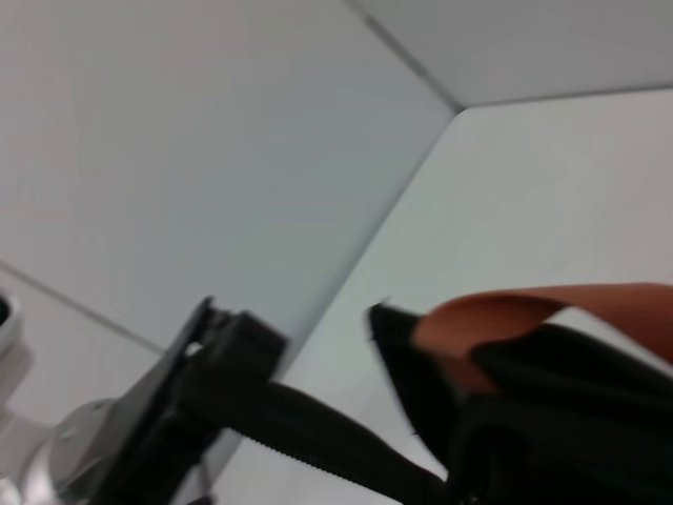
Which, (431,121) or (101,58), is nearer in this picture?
(101,58)

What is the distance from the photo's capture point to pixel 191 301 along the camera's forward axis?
72.9 centimetres

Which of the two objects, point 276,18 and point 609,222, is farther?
point 276,18

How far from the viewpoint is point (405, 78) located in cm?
77.5

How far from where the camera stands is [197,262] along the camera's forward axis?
72.3cm

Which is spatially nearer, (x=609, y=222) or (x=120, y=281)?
(x=609, y=222)

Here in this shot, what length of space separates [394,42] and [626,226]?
1.277 ft

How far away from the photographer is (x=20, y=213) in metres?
0.643

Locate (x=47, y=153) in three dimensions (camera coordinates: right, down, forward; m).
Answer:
(-0.296, -0.101, 0.643)

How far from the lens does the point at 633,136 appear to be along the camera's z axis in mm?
515

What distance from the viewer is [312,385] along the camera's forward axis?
676 millimetres

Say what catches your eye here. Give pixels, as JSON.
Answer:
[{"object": "bag", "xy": [546, 420]}, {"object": "black toothed strip", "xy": [315, 438]}]

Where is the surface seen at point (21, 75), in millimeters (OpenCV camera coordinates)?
(-311, -172, 620)

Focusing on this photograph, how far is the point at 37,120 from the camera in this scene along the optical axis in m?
0.633

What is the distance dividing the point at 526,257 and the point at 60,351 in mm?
488

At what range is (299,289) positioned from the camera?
777 mm

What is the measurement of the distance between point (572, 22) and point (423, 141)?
29.1cm

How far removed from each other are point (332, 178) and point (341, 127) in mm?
60
